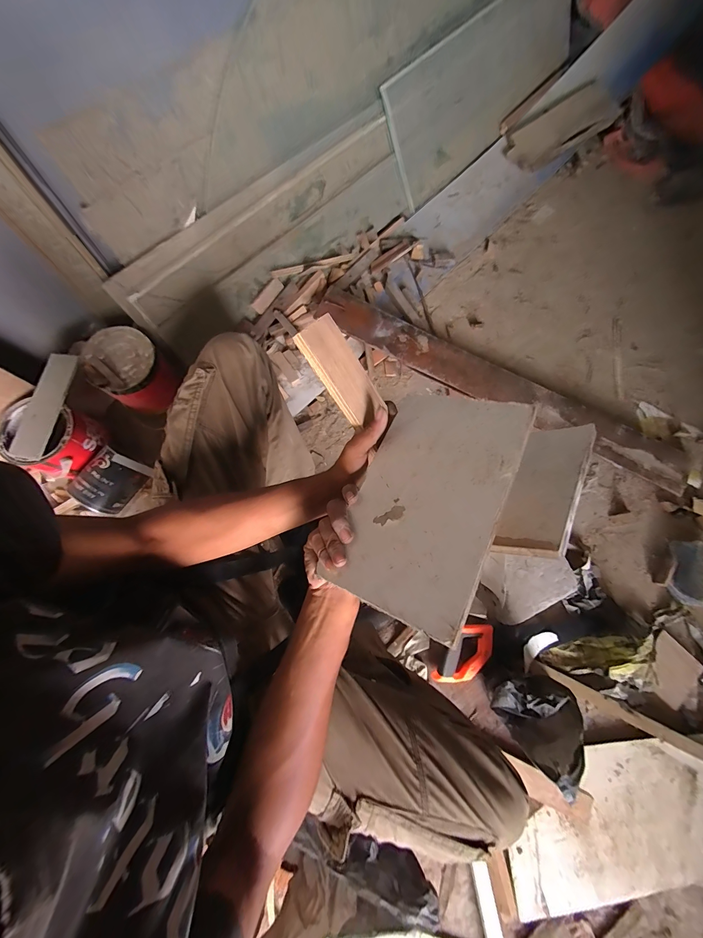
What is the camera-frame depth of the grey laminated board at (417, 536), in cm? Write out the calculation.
Edge pixels: (471, 399), (388, 616)
Physical span across the line of sight ≈ 23.8 cm
Span in the image = √((471 − 388)² + (616 − 399)²) = 232 px
Focal length ≈ 320 px
Depth = focal length × physical span ÷ span in the image = 320 × 23.8 ÷ 232 = 32.8 cm
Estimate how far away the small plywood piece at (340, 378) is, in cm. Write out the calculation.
Edge pixels: (308, 323), (372, 417)
Physical span across the line of sight ≈ 13.3 cm
Span in the image = √((372 − 308)² + (417 − 323)²) = 114 px
Depth = focal length × physical span ÷ span in the image = 320 × 13.3 ÷ 114 = 37.3 cm
